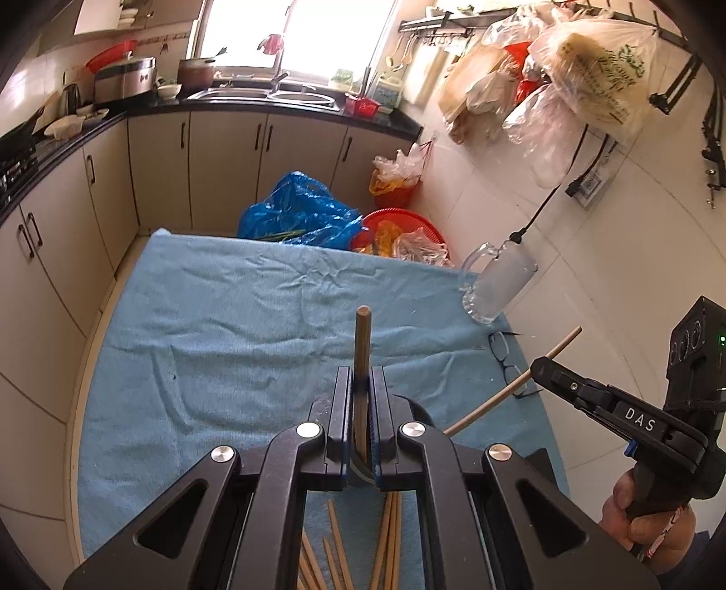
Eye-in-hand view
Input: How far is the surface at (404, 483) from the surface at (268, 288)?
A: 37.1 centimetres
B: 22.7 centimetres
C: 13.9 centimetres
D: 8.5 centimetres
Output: A
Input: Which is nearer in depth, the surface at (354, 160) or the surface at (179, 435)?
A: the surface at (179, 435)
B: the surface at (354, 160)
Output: A
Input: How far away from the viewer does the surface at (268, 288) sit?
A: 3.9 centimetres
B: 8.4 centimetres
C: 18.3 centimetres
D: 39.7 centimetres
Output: D
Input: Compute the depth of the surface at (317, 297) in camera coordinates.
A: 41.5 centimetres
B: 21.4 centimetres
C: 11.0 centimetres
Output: A
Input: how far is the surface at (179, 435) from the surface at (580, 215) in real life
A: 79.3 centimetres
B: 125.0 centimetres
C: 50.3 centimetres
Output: A
